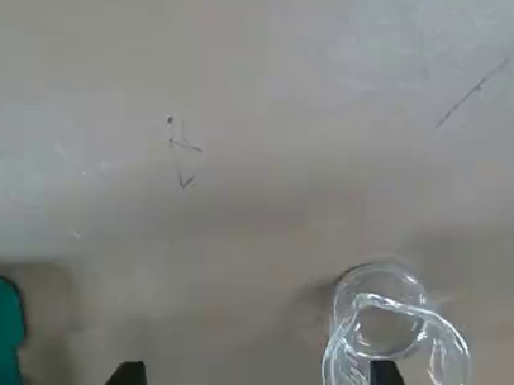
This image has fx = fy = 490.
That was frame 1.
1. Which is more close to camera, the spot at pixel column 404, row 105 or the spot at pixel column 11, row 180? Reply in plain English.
That would be the spot at pixel column 404, row 105.
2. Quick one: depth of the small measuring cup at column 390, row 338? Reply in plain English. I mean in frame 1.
Approximately 22.2 centimetres.
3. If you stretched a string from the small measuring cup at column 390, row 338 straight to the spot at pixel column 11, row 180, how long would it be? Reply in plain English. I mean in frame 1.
Around 19.2 centimetres.
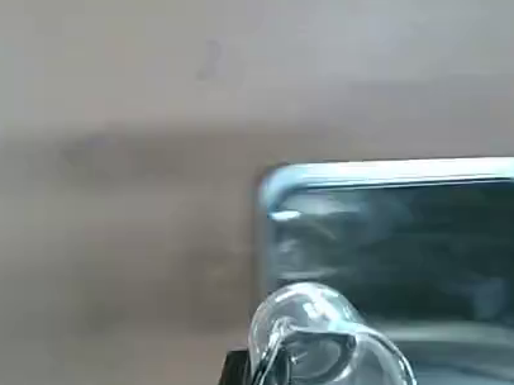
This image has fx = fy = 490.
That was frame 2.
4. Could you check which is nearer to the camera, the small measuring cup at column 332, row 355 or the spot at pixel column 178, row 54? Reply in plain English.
Pretty sure it's the small measuring cup at column 332, row 355.
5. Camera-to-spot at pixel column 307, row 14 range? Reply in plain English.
Depth: 25.0 centimetres.
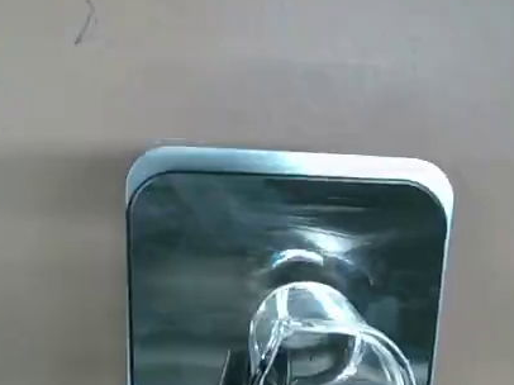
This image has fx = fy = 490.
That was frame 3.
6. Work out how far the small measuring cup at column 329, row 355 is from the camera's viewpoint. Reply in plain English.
About 20.3 centimetres from the camera.
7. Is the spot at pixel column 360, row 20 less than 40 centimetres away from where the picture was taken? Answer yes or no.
Yes
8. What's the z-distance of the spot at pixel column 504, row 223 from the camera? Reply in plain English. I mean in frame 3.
Somewhere near 23.5 centimetres.
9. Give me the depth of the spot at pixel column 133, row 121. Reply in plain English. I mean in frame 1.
The camera is 22.4 centimetres from the spot at pixel column 133, row 121.
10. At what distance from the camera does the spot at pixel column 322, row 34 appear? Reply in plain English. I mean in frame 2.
The camera is 25.1 centimetres from the spot at pixel column 322, row 34.
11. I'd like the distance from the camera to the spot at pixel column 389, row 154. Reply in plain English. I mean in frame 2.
About 26.1 centimetres from the camera.
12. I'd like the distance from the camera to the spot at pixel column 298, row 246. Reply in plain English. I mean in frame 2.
About 24.9 centimetres from the camera.
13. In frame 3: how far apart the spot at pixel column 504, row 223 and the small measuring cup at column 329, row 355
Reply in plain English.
About 11.1 centimetres.
